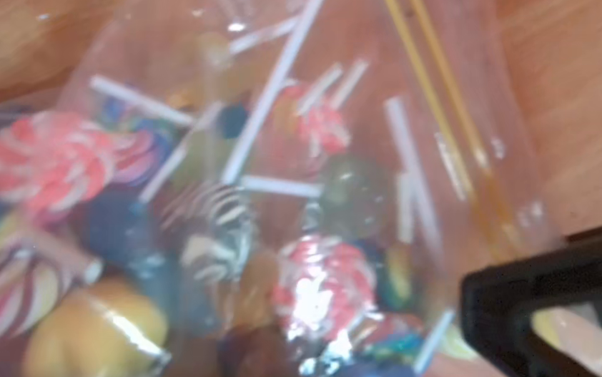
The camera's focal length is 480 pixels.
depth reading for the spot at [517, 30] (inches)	6.8
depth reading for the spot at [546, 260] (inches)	3.9
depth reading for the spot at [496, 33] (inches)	6.6
